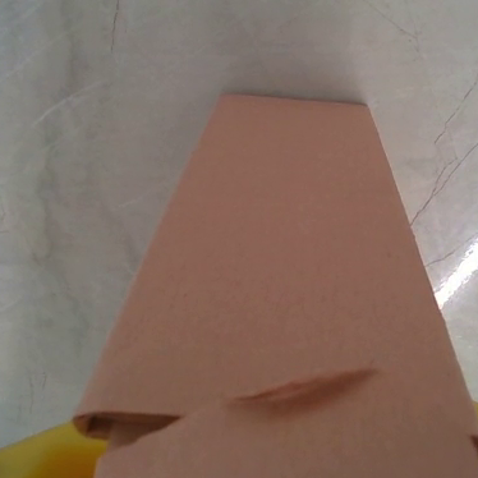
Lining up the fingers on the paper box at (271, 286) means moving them 0.3 centimetres to the left and 3.3 centimetres up.
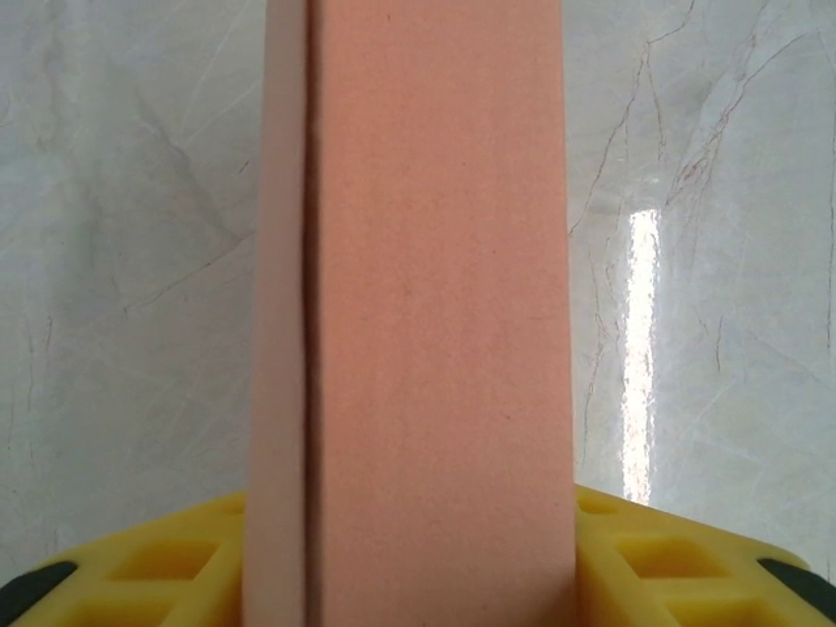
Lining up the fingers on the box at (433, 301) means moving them 0.2 centimetres to the right and 4.7 centimetres up.
